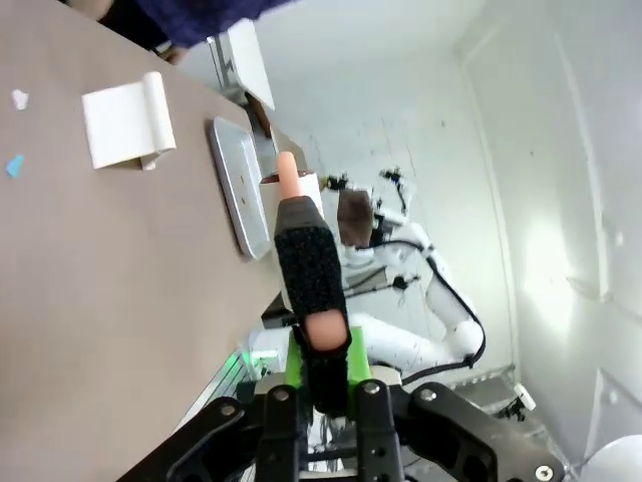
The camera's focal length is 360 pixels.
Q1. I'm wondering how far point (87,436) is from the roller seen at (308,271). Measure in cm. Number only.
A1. 33

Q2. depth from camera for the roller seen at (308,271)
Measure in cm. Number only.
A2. 12

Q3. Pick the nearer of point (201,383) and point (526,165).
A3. point (201,383)

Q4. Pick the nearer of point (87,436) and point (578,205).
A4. point (87,436)

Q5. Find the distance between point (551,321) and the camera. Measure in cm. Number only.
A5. 298

